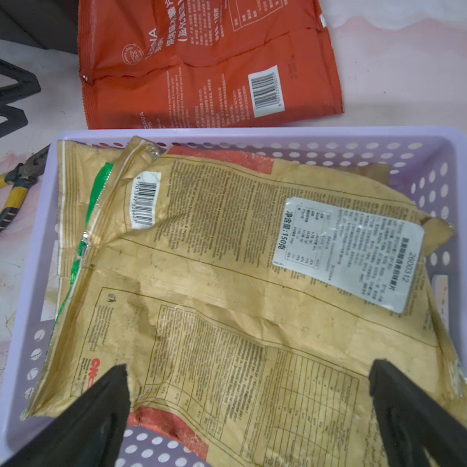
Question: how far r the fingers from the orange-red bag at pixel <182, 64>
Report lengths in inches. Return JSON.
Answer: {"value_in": 12.1}

